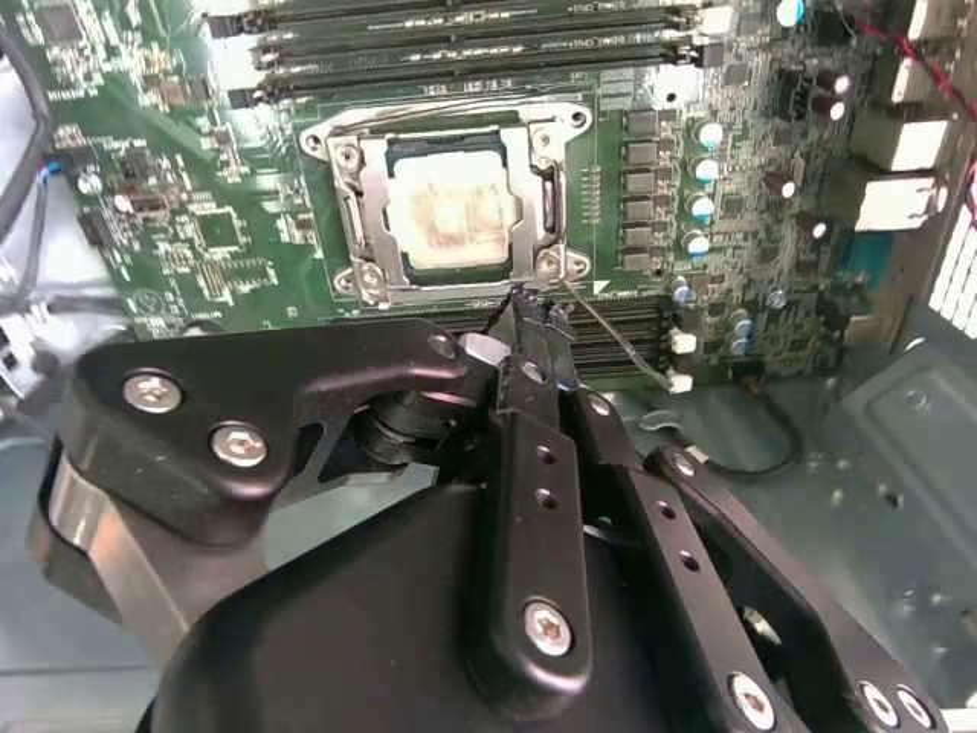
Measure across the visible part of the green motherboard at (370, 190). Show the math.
Actual size ≈ 27.8 cm
Edges: (75, 190), (820, 190)
Size in the image = 820 - 75 = 745 px
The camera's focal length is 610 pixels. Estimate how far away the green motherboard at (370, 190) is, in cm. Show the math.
Depth = focal length * actual size / size in the image = 610 * 27.8 / 745 = 22.8 cm
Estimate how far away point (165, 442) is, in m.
0.065
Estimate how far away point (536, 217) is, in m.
0.223
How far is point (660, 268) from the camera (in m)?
0.241
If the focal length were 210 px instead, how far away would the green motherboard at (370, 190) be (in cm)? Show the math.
Depth = focal length * actual size / size in the image = 210 * 27.8 / 745 = 7.8 cm
